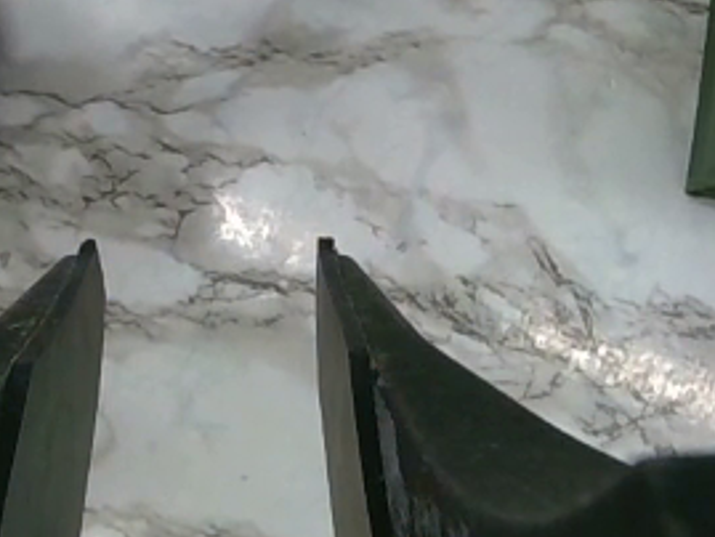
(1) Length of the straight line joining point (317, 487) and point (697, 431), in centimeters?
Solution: approx 14.0 cm
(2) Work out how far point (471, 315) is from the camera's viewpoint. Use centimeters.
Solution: Looks like 40.8 cm.
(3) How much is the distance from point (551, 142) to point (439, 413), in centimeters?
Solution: My estimate is 33.2 cm.
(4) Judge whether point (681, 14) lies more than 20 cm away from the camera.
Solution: Yes
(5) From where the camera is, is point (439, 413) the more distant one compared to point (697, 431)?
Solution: No
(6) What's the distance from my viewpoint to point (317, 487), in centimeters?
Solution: Looks like 40.9 cm.
